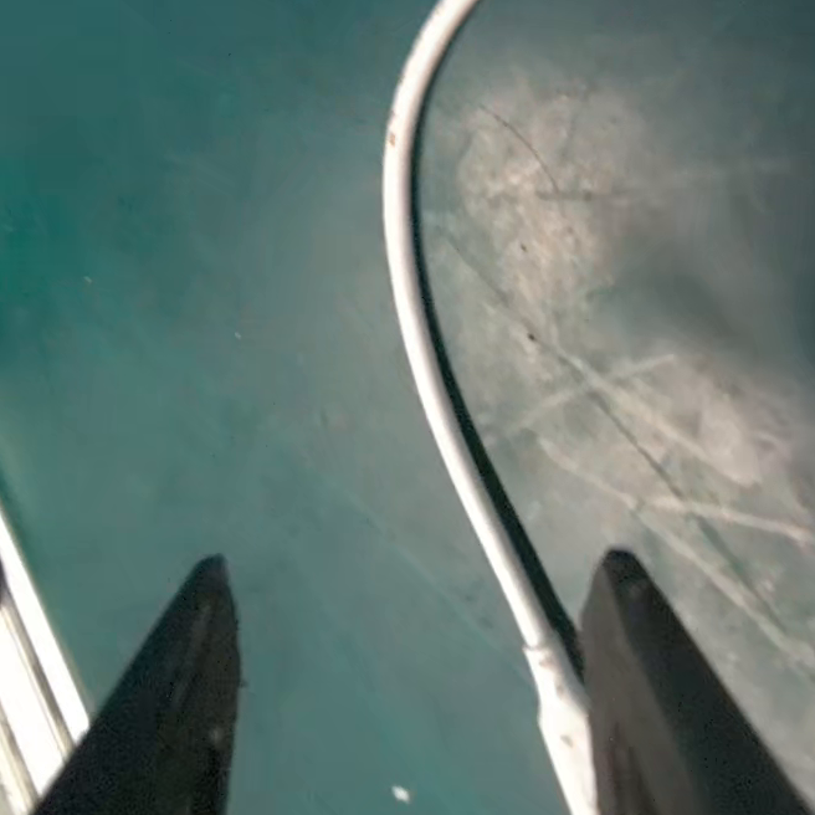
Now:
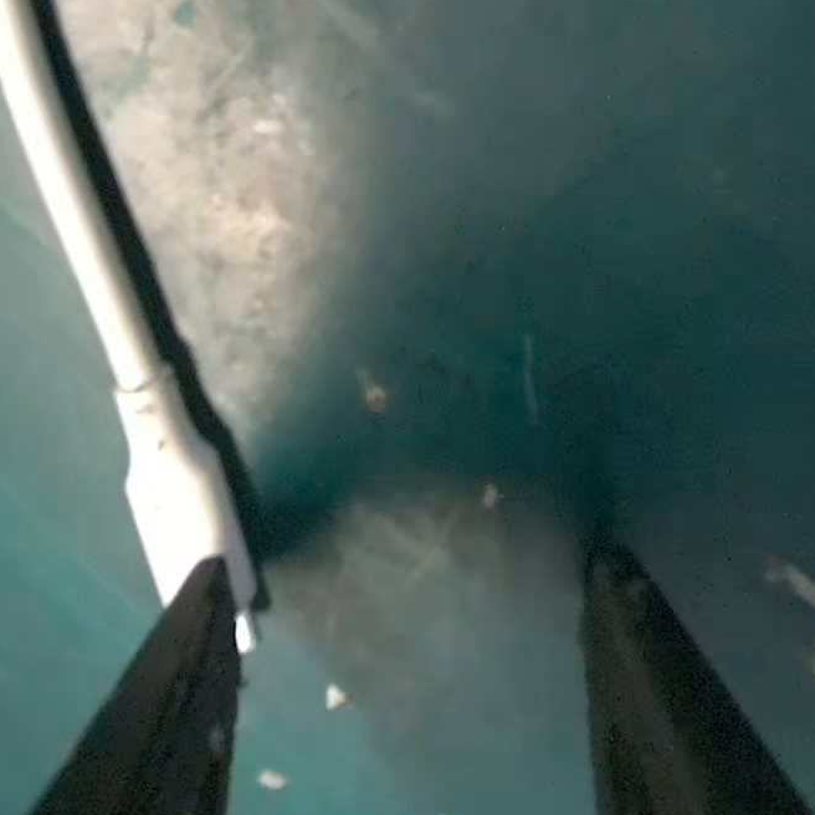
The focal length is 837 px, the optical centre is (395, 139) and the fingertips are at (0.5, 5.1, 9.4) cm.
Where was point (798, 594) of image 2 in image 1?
out of view
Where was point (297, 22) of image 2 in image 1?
[685, 576]
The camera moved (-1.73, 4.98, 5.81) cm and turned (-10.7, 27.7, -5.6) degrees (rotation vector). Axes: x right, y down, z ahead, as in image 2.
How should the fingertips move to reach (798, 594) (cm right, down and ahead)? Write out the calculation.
In image 1: out of view, so can't triangulate
Estimated depth ≈ 9.5 cm
Right of the camera ≈ 4.6 cm
Down from the camera ≈ 4.8 cm
From the fingertips = (right, down, depth) - fingertips = (4.6, 4.8, 9.5) - (0.5, 5.1, 9.4) = (4.1, -0.3, 0.1) cm
If I closed now, would that point be between the fingertips? maybe
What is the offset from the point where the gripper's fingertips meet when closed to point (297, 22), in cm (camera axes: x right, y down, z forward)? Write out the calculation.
In image 1: (685, 576)
Lens distortion: small, but non-square pixels can throw off triangulation
Estimated depth ≈ 8.7 cm
Right of the camera = (x - centre x) × depth / focal length = (297 - 395) × 8.7 / 837 = -1.0 cm
Down from the camera = (y - centre y) × depth / focal length = (22 - 139) × 8.7 / 837 = -1.2 cm
From the fingertips = (right, down, depth) - fingertips = (-1.0, -1.2, 8.7) - (0.5, 5.1, 9.4) = (-1.5, -6.3, -0.7) cm
If I closed now, would that point be between the fingertips? no
